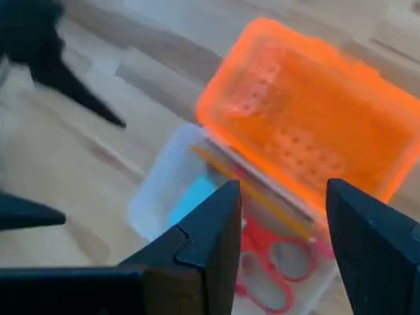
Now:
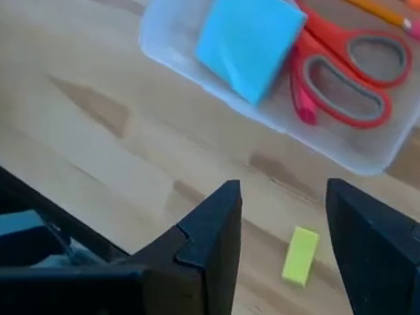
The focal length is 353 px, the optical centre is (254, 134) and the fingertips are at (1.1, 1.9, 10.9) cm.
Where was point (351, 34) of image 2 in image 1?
[274, 238]
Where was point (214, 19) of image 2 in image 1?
[183, 205]
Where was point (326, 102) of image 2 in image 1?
[251, 290]
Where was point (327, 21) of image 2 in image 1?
[260, 226]
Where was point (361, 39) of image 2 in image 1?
[280, 244]
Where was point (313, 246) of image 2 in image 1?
out of view
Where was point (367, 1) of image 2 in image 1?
[287, 218]
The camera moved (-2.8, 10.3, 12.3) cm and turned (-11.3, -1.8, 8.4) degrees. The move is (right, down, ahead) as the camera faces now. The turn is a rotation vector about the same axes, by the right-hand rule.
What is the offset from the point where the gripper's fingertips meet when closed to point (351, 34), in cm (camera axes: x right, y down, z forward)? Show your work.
Same point in image 1: (274, 238)
Lens distortion: small
Without the rotation = (274, 238) rotated by (11.3, 1.8, -8.4) degrees = (294, 161)
Shift in y = 161 - 34 = 127 px
Pixels from centre = 161 - 134 = 27 px
Depth = (focal length * move down - pixels from centre * move ahead) / shift = (353 * 10.3 - 27 * 12.3) / 127 = (3635.9 - 332.1) / 127 = 3303.8 / 127 = 26.0 cm
Right of the camera = (x - centre x) * depth / focal length = (351 - 254) * 26.0 / 353 = 7.1 cm
Down from the camera = (y - centre y) * depth / focal length = (34 - 134) * 26.0 / 353 = -7.4 cm
From the fingertips = (right, down, depth) - fingertips = (7.1, -7.4, 26.0) - (1.1, 1.9, 10.9) = (6.0, -9.3, 15.1) cm
Between the fingers? no
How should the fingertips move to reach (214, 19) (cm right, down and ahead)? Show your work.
Same point in image 1: (183, 205)
Lens distortion: small
Without the rotation = (183, 205) rotated by (11.3, 1.8, -8.4) degrees = (202, 143)
Shift in y = 143 - 19 = 124 px
Pixels from centre = 143 - 134 = 9 px
Depth = (focal length * move down - pixels from centre * move ahead) / shift = (353 * 10.3 - 9 * 12.3) / 124 = (3635.9 - 110.7) / 124 = 3525.2 / 124 = 28.4 cm
Right of the camera = (x - centre x) * depth / focal length = (214 - 254) * 28.4 / 353 = -3.2 cm
Down from the camera = (y - centre y) * depth / focal length = (19 - 134) * 28.4 / 353 = -9.3 cm
From the fingertips = (right, down, depth) - fingertips = (-3.2, -9.3, 28.4) - (1.1, 1.9, 10.9) = (-4.3, -11.2, 17.5) cm
Between the fingers? no
